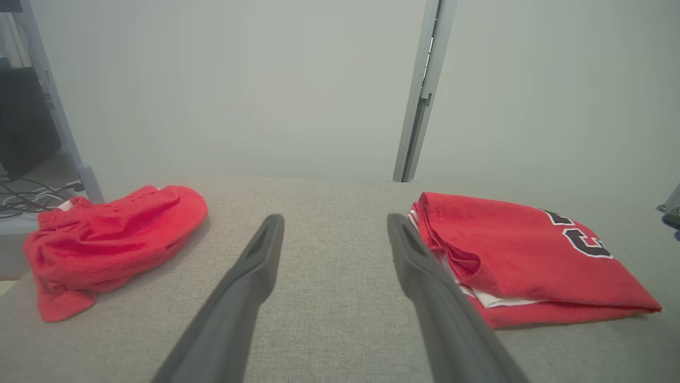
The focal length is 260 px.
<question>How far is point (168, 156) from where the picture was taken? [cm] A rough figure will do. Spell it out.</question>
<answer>Seventy-four centimetres.</answer>
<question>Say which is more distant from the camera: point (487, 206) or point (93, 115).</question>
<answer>Point (93, 115).</answer>
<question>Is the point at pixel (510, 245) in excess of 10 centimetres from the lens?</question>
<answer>Yes.</answer>
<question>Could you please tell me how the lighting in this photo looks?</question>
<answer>Even and fairly bright</answer>
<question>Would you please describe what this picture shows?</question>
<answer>Two gripper fingers reach over a grey fabric-like surface, with a crumpled red cloth on the left, a folded red cloth with black and white markings on the right, and pale panels behind.</answer>
